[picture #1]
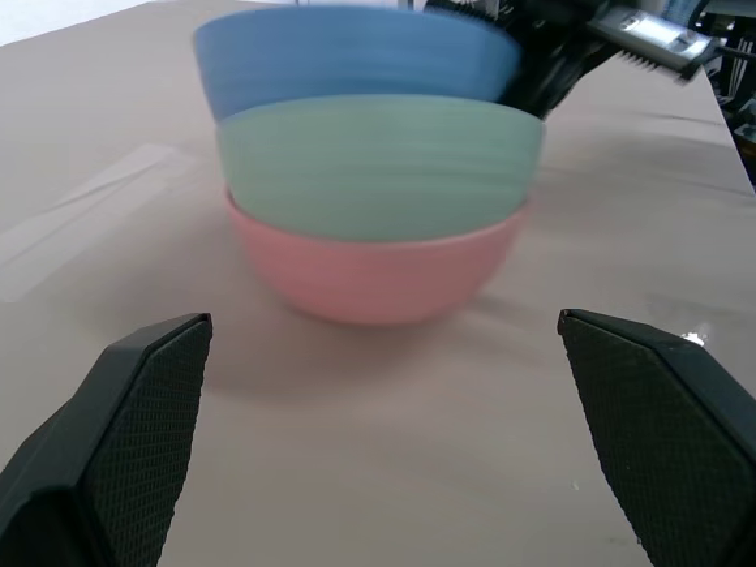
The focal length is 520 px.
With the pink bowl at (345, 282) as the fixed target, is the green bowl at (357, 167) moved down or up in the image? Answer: down
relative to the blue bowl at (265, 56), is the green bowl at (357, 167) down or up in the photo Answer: down
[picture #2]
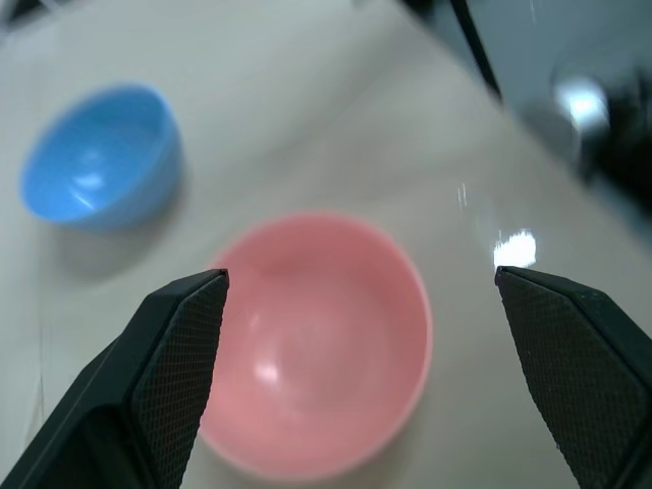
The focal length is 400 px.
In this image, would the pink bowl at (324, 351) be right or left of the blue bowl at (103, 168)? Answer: right
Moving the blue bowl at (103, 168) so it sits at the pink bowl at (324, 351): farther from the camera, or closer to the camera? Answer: closer
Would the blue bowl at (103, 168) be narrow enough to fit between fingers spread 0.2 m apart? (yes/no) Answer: Yes.
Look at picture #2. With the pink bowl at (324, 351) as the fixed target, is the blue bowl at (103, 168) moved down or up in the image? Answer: down
